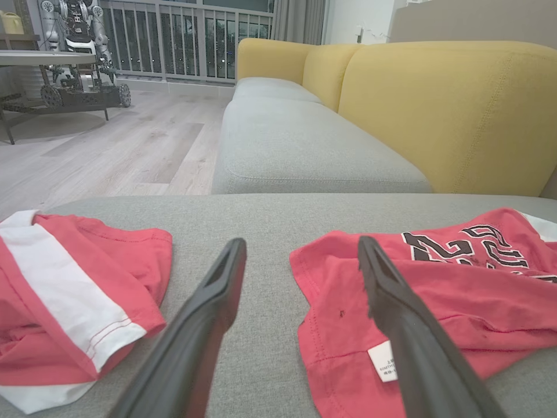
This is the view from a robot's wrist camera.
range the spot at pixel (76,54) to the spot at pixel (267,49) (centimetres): 144.2
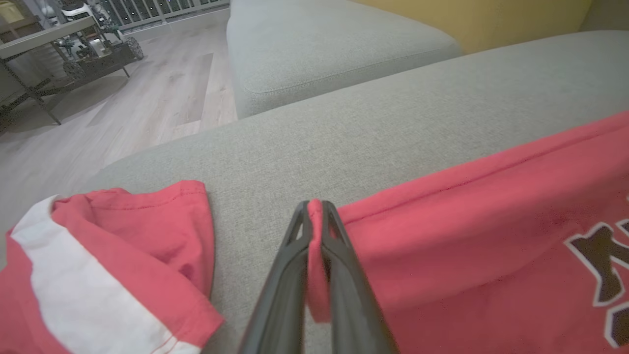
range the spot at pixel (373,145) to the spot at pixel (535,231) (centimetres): 14.6
